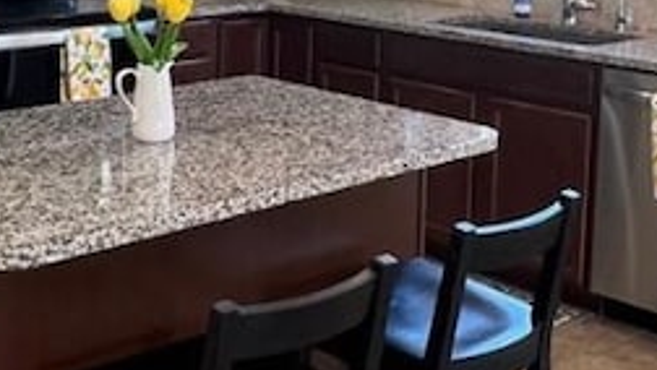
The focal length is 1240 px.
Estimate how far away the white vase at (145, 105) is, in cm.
245.1
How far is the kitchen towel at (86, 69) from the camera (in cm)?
430.5
